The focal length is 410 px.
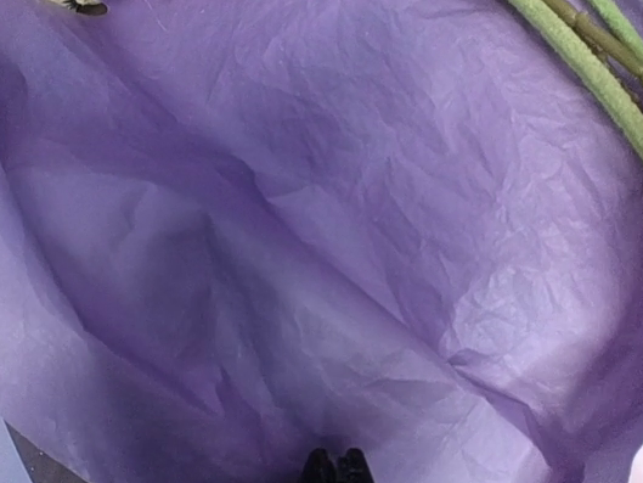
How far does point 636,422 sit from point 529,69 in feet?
0.402

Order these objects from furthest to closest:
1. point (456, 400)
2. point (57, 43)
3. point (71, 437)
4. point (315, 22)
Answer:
point (315, 22), point (57, 43), point (456, 400), point (71, 437)

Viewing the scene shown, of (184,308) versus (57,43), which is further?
(57,43)

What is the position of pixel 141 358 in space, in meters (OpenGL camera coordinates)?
(-0.043, -0.027, -0.088)

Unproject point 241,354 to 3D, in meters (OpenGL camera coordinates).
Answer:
(-0.021, -0.029, -0.102)

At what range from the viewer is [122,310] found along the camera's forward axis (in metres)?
0.090

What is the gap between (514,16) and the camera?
0.381 ft

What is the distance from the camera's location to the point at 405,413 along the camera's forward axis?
0.314ft

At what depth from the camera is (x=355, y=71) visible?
14.5cm

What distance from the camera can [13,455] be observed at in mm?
357

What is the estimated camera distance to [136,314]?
9.2 cm

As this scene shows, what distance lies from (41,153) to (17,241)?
31mm

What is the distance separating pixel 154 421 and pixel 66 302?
0.113 ft

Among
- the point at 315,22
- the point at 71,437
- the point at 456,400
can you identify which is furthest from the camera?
the point at 315,22

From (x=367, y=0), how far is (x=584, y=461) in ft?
0.601

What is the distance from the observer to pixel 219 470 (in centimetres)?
8.6

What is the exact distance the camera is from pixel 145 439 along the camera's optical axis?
8.1 cm

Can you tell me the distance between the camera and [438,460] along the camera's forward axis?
0.309 ft

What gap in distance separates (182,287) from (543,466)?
0.115 meters

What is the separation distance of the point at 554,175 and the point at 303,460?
11.0 centimetres

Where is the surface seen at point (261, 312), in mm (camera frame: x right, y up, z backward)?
(-15, -18, -103)

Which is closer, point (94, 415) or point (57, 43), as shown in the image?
point (94, 415)

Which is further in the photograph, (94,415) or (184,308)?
(184,308)
